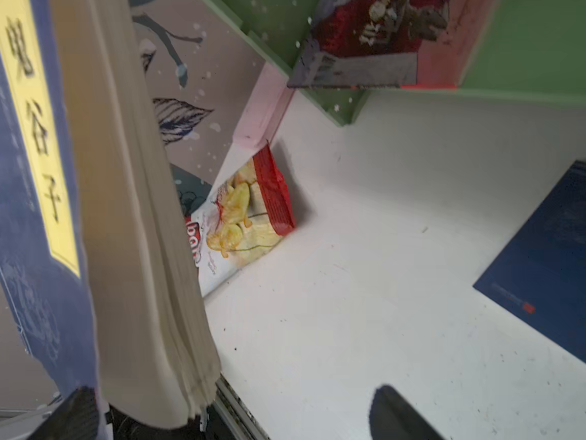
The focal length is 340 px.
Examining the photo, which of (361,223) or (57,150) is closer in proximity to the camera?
(57,150)

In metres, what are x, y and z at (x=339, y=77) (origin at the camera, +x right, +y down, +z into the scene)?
(0.044, -0.135, 0.355)

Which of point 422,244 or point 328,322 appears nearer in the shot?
point 422,244

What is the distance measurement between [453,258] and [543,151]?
11.8cm

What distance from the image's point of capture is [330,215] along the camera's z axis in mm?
474

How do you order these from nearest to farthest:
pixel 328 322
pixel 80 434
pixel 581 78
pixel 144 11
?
pixel 80 434 < pixel 581 78 < pixel 328 322 < pixel 144 11

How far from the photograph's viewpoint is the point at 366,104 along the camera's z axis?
50.2cm

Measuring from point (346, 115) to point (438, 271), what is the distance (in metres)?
0.235

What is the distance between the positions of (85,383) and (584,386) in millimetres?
332

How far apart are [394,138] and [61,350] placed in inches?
16.40

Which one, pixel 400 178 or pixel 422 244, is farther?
pixel 400 178

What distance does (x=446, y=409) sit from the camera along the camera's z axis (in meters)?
0.330

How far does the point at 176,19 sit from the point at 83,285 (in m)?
0.668

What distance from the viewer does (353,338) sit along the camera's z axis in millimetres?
401

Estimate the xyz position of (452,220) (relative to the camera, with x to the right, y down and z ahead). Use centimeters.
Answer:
(15.6, -0.1, 38.0)

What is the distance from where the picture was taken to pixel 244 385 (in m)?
0.472

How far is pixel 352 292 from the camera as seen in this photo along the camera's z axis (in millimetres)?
419

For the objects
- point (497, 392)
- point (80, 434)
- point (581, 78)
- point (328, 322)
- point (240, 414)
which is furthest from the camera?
point (240, 414)

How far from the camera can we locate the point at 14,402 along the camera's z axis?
591 millimetres

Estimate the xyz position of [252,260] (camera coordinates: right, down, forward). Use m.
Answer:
(-0.066, 0.058, 0.529)

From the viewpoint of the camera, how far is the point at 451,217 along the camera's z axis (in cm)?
38.2

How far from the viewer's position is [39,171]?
0.097 metres

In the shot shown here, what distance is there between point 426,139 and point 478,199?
0.092 m
